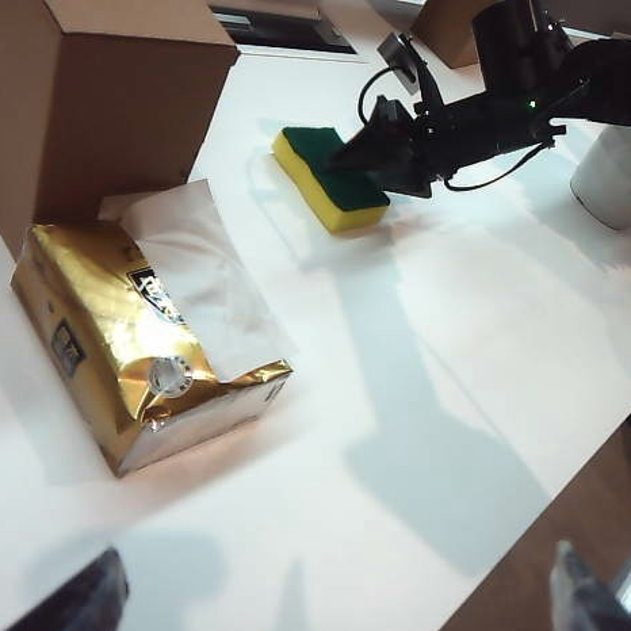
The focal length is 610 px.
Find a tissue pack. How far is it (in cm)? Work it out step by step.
Position in the image: (129, 358)
Opposite edges: (94, 222), (211, 436)
Apparent size = √((211 - 94)² + (436 - 222)²) = 244 px
Actual size ≈ 14.0 cm
Distance from the camera = focal length · actual size / apparent size = 610 · 14.0 / 244 = 35.0 cm
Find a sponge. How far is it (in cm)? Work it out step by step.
Position in the image: (345, 199)
Opposite edges: (289, 127), (366, 225)
Apparent size = √((366 - 289)² + (225 - 127)²) = 125 px
Actual size ≈ 11.4 cm
Distance from the camera = focal length · actual size / apparent size = 610 · 11.4 / 125 = 55.6 cm
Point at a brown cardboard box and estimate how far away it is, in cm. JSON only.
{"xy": [85, 98], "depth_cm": 29.5}
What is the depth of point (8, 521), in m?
0.298
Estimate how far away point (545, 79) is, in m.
0.498
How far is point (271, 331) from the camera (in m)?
0.396
